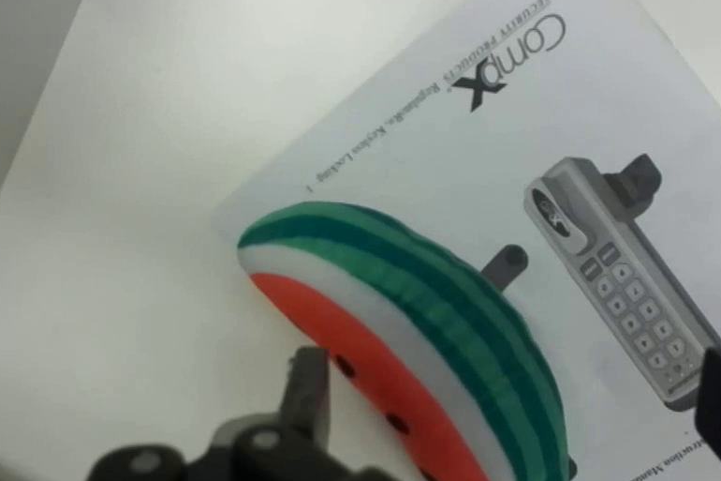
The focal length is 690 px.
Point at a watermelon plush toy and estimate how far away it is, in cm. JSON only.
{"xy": [423, 334], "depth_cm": 18.4}
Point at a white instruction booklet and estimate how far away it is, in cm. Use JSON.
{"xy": [536, 137], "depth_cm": 22.3}
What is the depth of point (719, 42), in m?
0.22
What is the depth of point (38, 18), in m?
0.21
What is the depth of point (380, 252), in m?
0.19
